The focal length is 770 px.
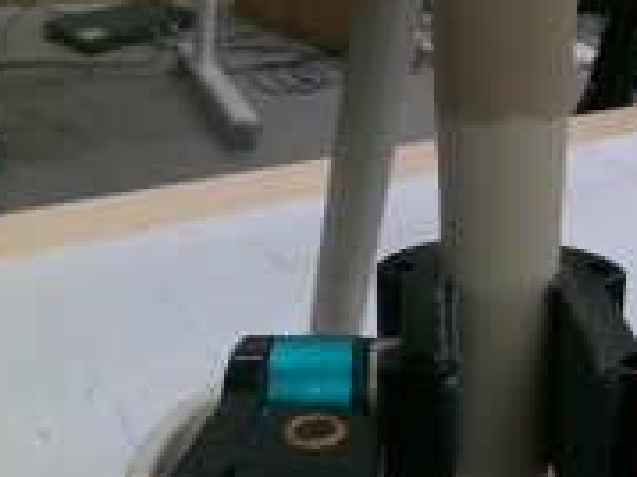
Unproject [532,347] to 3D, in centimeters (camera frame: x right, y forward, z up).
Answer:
(2.6, 9.0, -1.3)

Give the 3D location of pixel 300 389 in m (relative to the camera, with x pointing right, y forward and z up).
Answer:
(-0.002, 0.081, -0.016)

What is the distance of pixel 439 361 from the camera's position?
0.07 m

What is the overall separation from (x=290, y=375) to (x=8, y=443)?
11.54 inches

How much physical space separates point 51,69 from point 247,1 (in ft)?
2.57

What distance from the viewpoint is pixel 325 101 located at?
2276mm

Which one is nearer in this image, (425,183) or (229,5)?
(425,183)

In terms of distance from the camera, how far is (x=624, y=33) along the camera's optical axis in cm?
156.9

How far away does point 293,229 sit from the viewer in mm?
504

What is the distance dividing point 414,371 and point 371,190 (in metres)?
0.17

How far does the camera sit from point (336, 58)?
101.97 inches

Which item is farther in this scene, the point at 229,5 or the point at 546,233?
the point at 229,5

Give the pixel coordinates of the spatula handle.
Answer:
(496, 290)

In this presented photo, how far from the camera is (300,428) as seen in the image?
0.07 m

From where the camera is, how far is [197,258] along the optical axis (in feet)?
1.53

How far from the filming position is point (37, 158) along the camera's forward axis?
178.9 cm

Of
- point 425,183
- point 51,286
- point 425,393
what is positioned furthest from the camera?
point 425,183

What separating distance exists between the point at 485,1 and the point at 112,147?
1.87 meters
